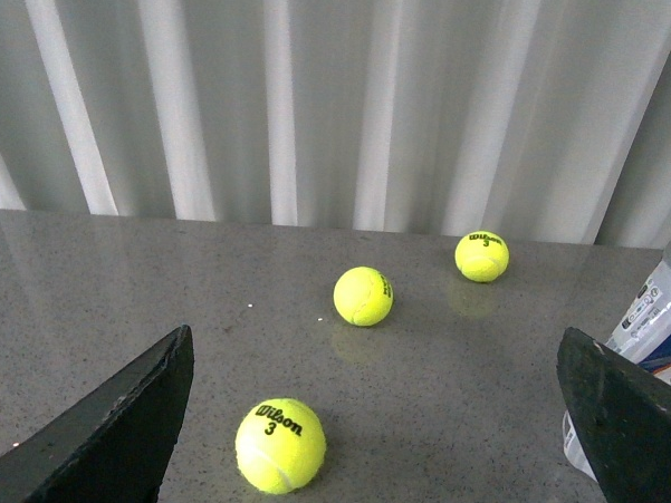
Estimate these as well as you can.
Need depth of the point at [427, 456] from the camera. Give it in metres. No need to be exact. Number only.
0.38

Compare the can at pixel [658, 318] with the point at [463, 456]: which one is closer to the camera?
can at pixel [658, 318]

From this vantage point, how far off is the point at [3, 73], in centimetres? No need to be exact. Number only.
61

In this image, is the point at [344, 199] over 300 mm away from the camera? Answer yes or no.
Yes

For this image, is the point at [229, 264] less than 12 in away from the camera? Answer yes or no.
No

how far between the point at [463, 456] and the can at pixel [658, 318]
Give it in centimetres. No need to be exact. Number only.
19

